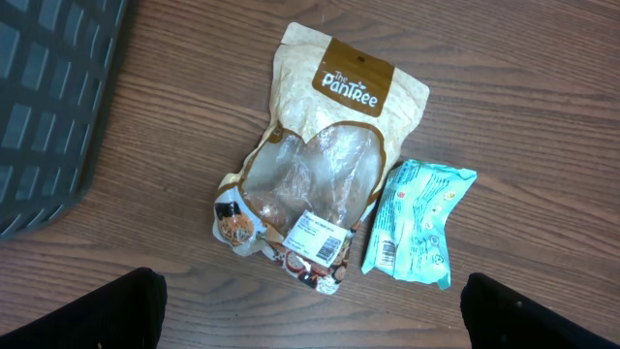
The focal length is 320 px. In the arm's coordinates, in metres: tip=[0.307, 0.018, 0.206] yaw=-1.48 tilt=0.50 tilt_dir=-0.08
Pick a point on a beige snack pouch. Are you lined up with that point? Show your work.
Beige snack pouch: at (294, 205)
Going straight down, the gripper lands at: (290, 221)
Error right in the image ≈ 0.002 m
Error up in the image ≈ 0.014 m
Image right, in the arm's axes = (cos(yaw), sin(yaw)) = (cos(-1.48), sin(-1.48)) = (0.091, -0.996)
Image up, in the arm's axes = (-sin(yaw), cos(yaw)) = (0.996, 0.091)
Move = error right × image right + error up × image up = 0.002 × (0.091, -0.996) + 0.014 × (0.996, 0.091) = (0.014, -0.001) m
New position = tip + move = (0.307, 0.018) + (0.014, -0.001) = (0.321, 0.017) m
Distance to move = √(0.014² + (-0.001)²) = 0.014 m
Lined up (within 0.02 m)? 0.014 < 0.02, so yes
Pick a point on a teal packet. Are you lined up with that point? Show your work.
Teal packet: at (427, 187)
Going straight down, the gripper lands at: (290, 221)
Error right in the image ≈ 0.123 m
Error up in the image ≈ 0.030 m
Image right, in the arm's axes = (cos(yaw), sin(yaw)) = (cos(-1.48), sin(-1.48)) = (0.091, -0.996)
Image up, in the arm's axes = (-sin(yaw), cos(yaw)) = (0.996, 0.091)
Move = error right × image right + error up × image up = 0.123 × (0.091, -0.996) + 0.030 × (0.996, 0.091) = (0.041, -0.120) m
New position = tip + move = (0.307, 0.018) + (0.041, -0.120) = (0.348, -0.102) m
Distance to move = √(0.041² + (-0.120)²) = 0.127 m
Lined up (within 0.02 m)? 0.127 ≥ 0.02, so no
